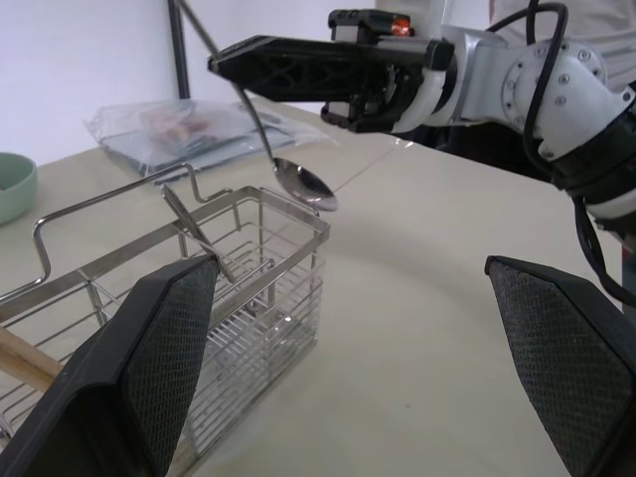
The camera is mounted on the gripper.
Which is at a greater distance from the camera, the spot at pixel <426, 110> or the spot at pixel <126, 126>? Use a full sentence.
Between the spot at pixel <126, 126> and the spot at pixel <426, 110>, the one that lies farther from the camera is the spot at pixel <126, 126>.
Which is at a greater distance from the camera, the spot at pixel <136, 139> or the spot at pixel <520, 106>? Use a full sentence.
Between the spot at pixel <520, 106> and the spot at pixel <136, 139>, the one that lies farther from the camera is the spot at pixel <136, 139>.
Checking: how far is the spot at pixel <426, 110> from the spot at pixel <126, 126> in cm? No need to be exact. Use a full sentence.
Taking depth into account, the spot at pixel <426, 110> and the spot at pixel <126, 126> are 59 centimeters apart.
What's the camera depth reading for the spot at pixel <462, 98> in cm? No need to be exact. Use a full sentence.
As far as I can tell, the spot at pixel <462, 98> is 25 centimeters from the camera.
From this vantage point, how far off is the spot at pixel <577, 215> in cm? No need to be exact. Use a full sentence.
The spot at pixel <577, 215> has a depth from the camera of 26 centimeters.
